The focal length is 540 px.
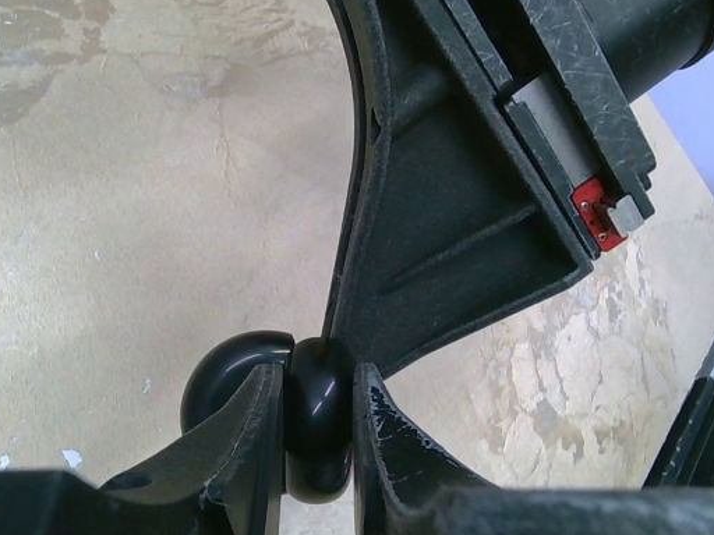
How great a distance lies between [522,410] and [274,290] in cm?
17.0

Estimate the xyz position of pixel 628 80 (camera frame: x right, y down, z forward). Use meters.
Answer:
(0.066, -0.046, 0.134)

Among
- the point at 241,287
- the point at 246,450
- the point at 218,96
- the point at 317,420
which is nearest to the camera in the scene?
the point at 246,450

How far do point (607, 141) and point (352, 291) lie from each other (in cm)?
7.4

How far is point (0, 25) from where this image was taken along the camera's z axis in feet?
0.782

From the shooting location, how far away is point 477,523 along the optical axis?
0.102 ft

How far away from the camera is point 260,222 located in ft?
0.898

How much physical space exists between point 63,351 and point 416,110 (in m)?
0.164

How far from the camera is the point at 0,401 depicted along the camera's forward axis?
18.9 cm

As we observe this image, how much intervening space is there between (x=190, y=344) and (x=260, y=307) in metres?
0.038

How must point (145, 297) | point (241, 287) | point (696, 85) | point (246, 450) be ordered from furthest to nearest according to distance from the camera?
point (696, 85) > point (241, 287) > point (145, 297) > point (246, 450)

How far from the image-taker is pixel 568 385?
0.355 metres

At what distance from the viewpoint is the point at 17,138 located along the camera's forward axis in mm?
225

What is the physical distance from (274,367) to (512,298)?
67 millimetres

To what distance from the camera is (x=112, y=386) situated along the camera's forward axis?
0.691 feet

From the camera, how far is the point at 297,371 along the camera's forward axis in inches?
5.19

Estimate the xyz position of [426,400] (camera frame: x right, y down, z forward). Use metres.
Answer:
(0.037, 0.072, 0.290)

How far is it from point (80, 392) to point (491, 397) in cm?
21.8

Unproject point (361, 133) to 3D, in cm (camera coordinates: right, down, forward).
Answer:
(0.1, -3.9, 15.9)

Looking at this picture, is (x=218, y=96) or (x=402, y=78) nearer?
(x=402, y=78)

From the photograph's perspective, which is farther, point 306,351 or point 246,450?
point 306,351

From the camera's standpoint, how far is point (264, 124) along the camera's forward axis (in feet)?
0.974

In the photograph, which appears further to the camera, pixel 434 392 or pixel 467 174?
pixel 434 392
